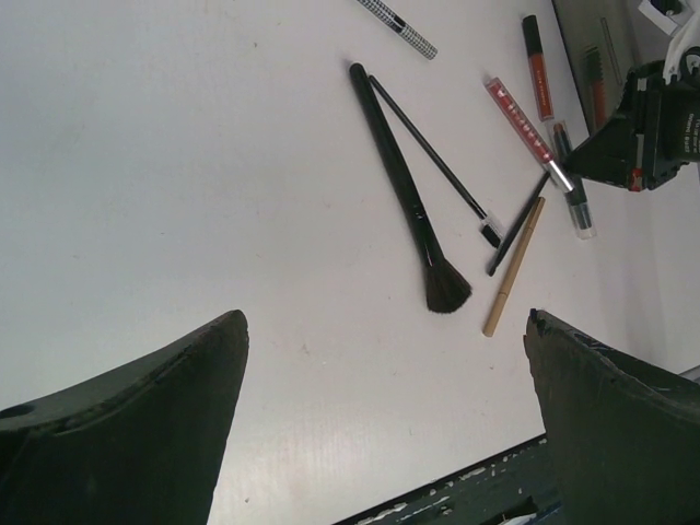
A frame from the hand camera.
I need to know which of the point at <596, 31> and the point at <371, 358> is farther from the camera. Reply in plain English.

Between the point at <596, 31> and the point at <371, 358>, the object deeper in the scene is the point at <596, 31>.

What is the distance between the camera and the point at <510, 24>? A rough figure will do. Reply in plain English.

The distance between the lens and the point at <510, 24> is 0.44 m.

How much distance separates the camera from the point at <312, 453>? A rough figure will do. Reply in plain English.

From where the picture was taken, the point at <312, 453> is about 0.29 m away.

Depth of the point at <508, 325> from the viewer? A rough figure will do. Reply in plain English.

From the look of it, the point at <508, 325> is 0.40 m from the camera.

From where this photo was taken, how far away is the point at <661, 467>? A rough figure will do. Reply in plain English.

The range from the camera to the point at <661, 467> is 0.07 m.

What's the spatial distance between the point at <312, 453> and the point at <510, 24>? A rough figure will do. Reply in plain English.

A string stretched from the point at <312, 453> to the point at <510, 24> would measure 0.42 m.

